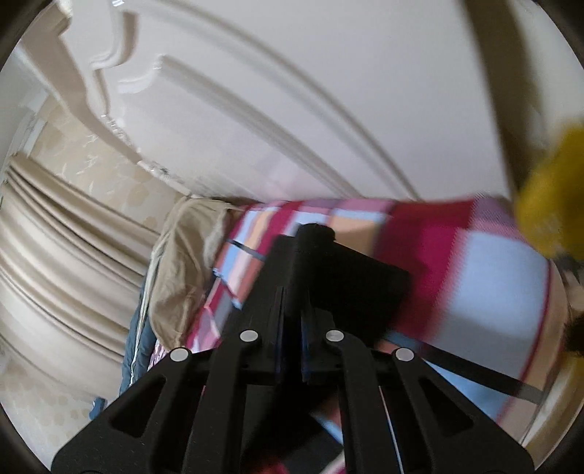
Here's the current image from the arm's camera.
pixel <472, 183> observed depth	10.6 centimeters
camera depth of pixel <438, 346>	8.7 centimeters
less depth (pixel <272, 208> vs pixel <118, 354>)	Pixel <272, 208>
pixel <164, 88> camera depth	15.3 centimeters
